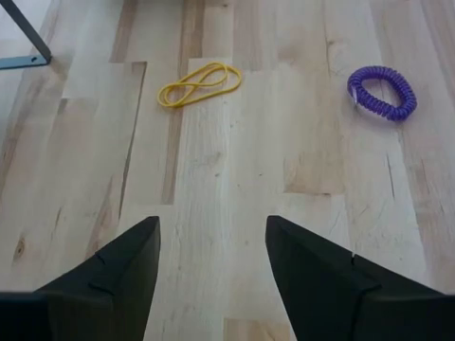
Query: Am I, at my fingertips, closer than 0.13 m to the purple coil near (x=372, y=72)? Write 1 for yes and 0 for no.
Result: 0
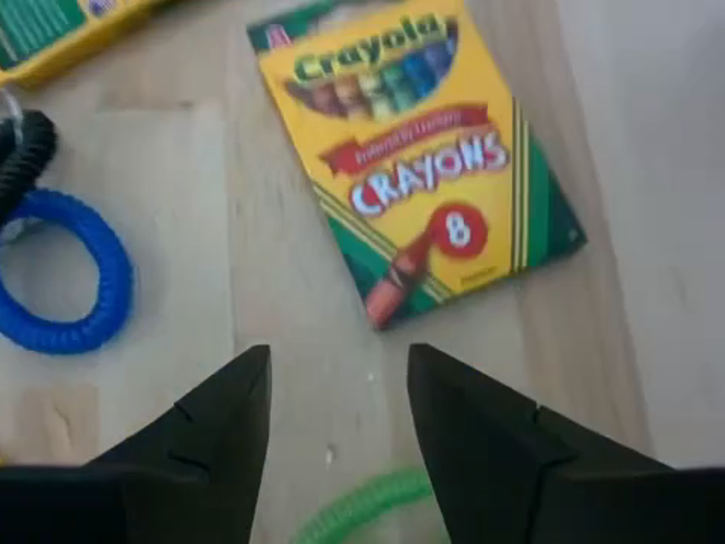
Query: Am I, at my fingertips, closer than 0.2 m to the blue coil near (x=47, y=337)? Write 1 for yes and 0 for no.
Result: 1
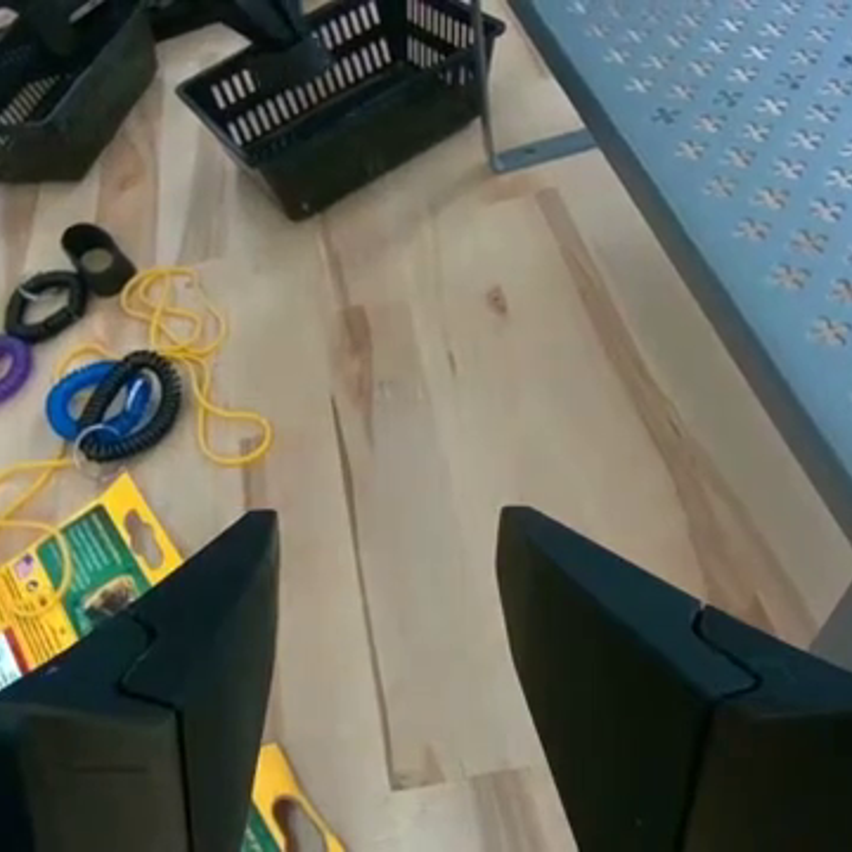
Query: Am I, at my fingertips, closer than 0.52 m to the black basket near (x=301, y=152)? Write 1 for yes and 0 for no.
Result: 1
